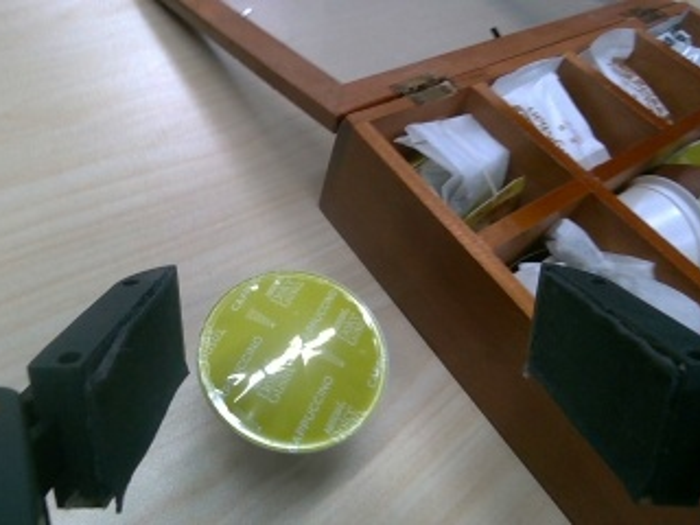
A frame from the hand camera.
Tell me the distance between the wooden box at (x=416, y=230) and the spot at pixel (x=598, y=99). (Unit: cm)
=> 12.6 centimeters
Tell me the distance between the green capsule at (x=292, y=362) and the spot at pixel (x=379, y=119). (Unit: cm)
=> 9.4 centimeters
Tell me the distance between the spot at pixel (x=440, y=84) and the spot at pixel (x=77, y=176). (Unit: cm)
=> 15.4 centimeters
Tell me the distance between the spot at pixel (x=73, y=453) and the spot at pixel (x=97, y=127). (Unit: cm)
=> 18.3 centimeters
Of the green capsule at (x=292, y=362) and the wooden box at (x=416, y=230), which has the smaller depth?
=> the green capsule
